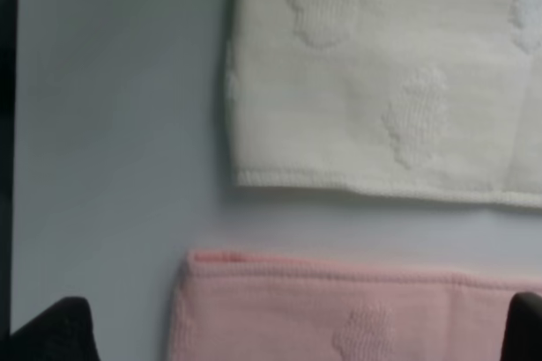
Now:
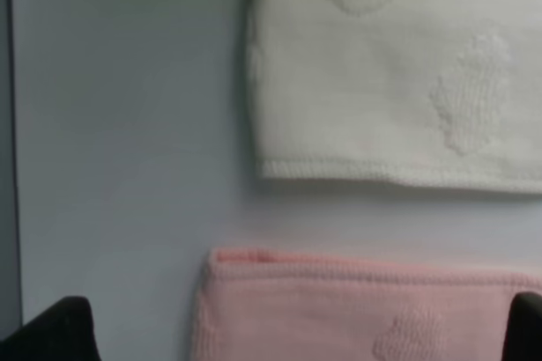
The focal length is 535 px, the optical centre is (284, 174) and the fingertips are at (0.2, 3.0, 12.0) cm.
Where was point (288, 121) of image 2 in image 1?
[260, 137]
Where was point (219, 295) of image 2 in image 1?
[196, 291]
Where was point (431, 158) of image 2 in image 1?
[382, 170]
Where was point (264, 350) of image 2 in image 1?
[235, 342]
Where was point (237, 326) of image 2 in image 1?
[212, 319]
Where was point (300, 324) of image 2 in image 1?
[267, 318]
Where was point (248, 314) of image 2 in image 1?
[222, 309]
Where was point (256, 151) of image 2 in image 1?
[231, 163]
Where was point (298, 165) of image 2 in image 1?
[268, 175]
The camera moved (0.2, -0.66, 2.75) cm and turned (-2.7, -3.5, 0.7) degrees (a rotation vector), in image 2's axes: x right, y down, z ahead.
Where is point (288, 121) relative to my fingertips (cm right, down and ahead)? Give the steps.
In image 1: (260, 137)
Lens distortion: small
With the camera's turn undone = (260, 137) rotated by (2.7, 3.5, -0.7) degrees = (292, 112)
Shift in y = 112 − 121 = -9 px, too small to triangulate
Estimated depth ≈ 18.0 cm
Right of the camera = (x − centre x) × depth ÷ focal length = (288 − 284) × 18.0 ÷ 535 = 0.1 cm
Down from the camera = (y − centre y) × depth ÷ focal length = (121 − 174) × 18.0 ÷ 535 = -1.8 cm
Offset = (right, down, depth) − fingertips = (0.1, -1.8, 18.0) − (0.2, 3.0, 12.0) = (-0.1, -4.8, 6.0) cm
If I closed now, would that point be between the fingertips? no
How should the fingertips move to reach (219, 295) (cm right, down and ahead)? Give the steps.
In image 1: (196, 291)
Lens distortion: small
With the camera's turn undone = (196, 291) rotated by (2.7, 3.5, -0.7) degrees = (231, 265)
Shift in y = 265 − 295 = -30 px
Pixels from centre = 265 − 174 = 91 px
Depth = (focal length × move down − pixels from centre × move ahead) ÷ shift = (535 × (-0.66) − 91 × 2.75) ÷ (-30) = (-353.1 − 250.25) ÷ (-30) = -603.35 ÷ (-30) = 20.1 cm
Right of the camera = (x − centre x) × depth ÷ focal length = (219 − 284) × 20.1 ÷ 535 = -2.4 cm
Down from the camera = (y − centre y) × depth ÷ focal length = (295 − 174) × 20.1 ÷ 535 = 4.5 cm
Offset = (right, down, depth) − fingertips = (-2.4, 4.5, 20.1) − (0.2, 3.0, 12.0) = (-2.6, 1.5, 8.1) cm
If I closed now, would that point be between the fingertips? no
